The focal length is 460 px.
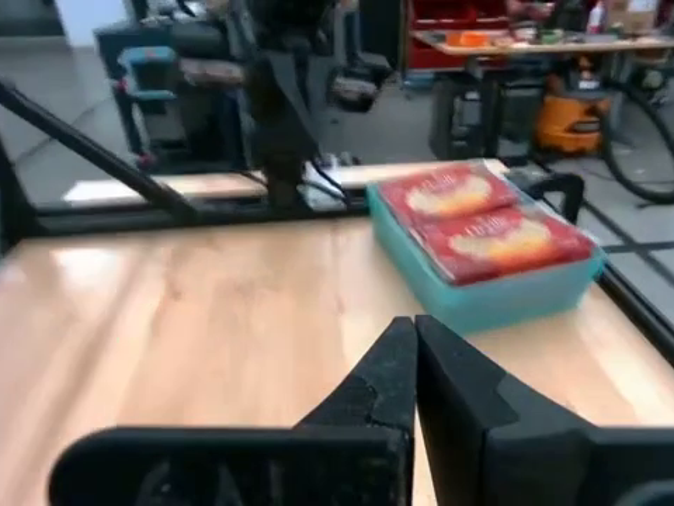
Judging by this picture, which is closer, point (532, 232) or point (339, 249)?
point (532, 232)

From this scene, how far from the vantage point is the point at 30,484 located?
345 millimetres

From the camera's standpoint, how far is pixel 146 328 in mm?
482

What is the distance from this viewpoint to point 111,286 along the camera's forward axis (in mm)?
550

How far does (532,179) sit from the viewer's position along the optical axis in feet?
2.193

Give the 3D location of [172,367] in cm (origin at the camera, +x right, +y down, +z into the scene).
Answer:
(-15.4, 10.8, 43.5)

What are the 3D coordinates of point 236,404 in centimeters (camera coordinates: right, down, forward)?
(-8.6, 13.0, 39.4)

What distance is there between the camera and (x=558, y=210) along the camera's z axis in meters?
0.668

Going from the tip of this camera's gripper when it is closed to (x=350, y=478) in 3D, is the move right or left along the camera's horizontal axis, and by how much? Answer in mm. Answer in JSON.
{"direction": "left", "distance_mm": 16}

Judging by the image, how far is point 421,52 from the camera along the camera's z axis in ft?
11.644

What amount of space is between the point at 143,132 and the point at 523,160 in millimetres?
2287

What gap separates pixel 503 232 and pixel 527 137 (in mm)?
2738

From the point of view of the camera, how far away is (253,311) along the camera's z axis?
1.633 feet

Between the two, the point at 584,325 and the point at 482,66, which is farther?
the point at 482,66

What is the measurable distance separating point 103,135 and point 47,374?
3201 mm

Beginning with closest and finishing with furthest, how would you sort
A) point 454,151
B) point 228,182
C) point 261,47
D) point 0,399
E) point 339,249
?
point 261,47 < point 0,399 < point 339,249 < point 228,182 < point 454,151

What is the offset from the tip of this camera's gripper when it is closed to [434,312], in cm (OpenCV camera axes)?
(8.1, 4.1, 34.1)

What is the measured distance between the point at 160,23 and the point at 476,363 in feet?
8.731

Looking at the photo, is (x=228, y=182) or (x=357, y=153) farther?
(x=357, y=153)

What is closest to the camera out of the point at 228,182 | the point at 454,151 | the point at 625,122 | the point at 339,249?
the point at 339,249

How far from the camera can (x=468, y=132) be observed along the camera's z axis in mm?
2762

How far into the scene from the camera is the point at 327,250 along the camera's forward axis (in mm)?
591

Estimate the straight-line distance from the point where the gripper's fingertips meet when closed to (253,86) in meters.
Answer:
0.301

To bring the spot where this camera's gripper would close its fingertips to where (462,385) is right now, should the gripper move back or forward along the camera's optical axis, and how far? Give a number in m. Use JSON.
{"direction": "back", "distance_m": 0.040}

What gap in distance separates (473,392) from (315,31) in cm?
37.0

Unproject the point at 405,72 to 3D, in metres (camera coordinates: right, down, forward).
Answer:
(0.614, -1.611, 4.027)

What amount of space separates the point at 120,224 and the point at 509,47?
273.7cm
